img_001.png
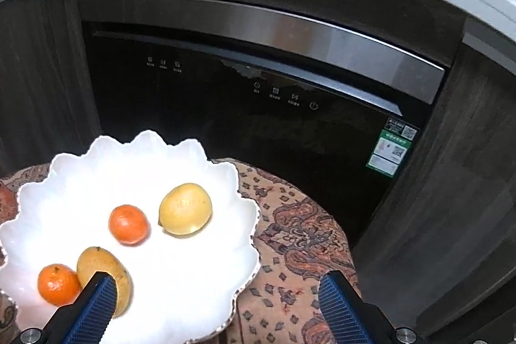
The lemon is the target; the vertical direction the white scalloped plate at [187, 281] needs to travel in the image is up.
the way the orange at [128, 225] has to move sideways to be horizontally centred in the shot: right.
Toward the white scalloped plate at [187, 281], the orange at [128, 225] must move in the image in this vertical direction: down.
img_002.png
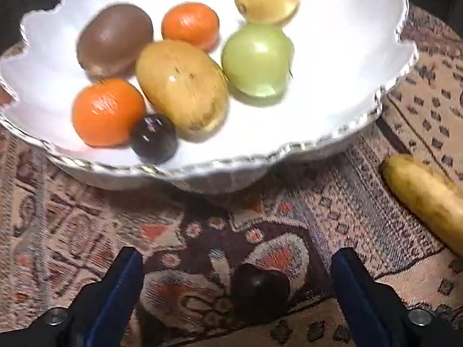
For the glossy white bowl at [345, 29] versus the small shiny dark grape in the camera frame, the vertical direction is up.
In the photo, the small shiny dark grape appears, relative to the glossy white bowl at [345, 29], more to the left.
